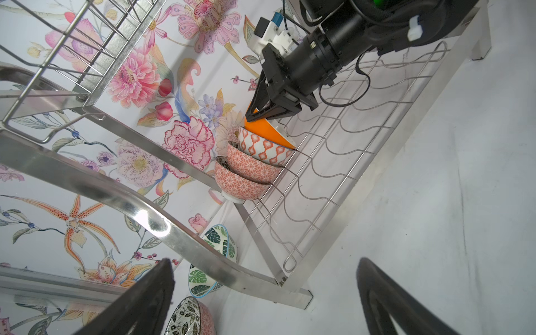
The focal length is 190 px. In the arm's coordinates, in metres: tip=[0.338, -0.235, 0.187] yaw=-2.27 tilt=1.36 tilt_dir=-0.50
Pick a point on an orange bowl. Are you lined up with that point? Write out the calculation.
Orange bowl: at (269, 130)
Spot straight below the gripper: (387, 319)
Offset right in the picture ≈ -0.044 m
Offset up in the picture ≈ 0.220 m
Picture right, in the arm's axes = (cos(yaw), sin(yaw)) = (cos(-2.27), sin(-2.27)) = (-0.644, -0.765)
Picture up, in the arm's axes = (-sin(yaw), cos(yaw)) = (0.765, -0.644)
Move = offset right * picture right + offset up * picture up = -0.044 * (-0.644, -0.765) + 0.220 * (0.765, -0.644) = (0.197, -0.108) m
Goal = tip + move = (0.338, -0.235) + (0.197, -0.108) = (0.535, -0.343) m
Distance to move = sqrt(0.197^2 + (-0.108)^2) = 0.225 m
Lined up (within 0.02 m)? 0.225 >= 0.02, so no
